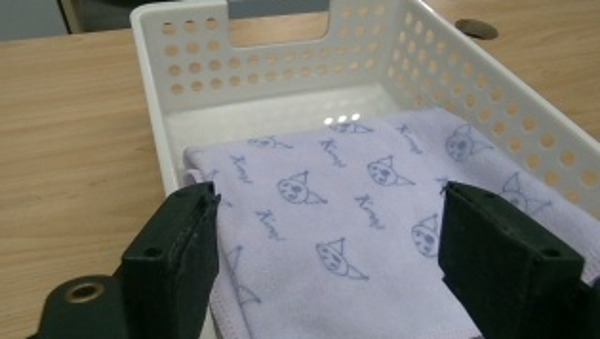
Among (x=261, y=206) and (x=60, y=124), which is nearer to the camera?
(x=261, y=206)

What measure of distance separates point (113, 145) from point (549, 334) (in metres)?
0.29

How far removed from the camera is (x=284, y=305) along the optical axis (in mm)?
186

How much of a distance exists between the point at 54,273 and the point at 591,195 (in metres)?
0.29

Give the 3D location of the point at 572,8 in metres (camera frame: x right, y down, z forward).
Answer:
(0.354, -0.209, 0.557)

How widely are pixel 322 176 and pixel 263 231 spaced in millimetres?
56

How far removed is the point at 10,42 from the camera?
380mm

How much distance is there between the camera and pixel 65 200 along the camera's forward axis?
0.843 ft

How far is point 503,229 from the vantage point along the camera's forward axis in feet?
0.26

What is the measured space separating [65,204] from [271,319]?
0.528ft

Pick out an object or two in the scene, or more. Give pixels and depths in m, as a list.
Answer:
- folded lilac cloth [359,237]: 0.220 m

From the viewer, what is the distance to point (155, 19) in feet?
0.90

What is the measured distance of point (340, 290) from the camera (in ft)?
0.65

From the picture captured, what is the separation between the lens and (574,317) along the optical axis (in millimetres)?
70

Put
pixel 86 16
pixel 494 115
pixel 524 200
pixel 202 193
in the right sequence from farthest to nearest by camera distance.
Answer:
pixel 86 16 > pixel 494 115 > pixel 524 200 > pixel 202 193

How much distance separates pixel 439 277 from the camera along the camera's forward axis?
0.21 meters

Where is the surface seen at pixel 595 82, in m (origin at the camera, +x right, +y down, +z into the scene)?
(0.295, -0.086, 0.425)

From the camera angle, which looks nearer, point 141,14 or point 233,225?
point 233,225
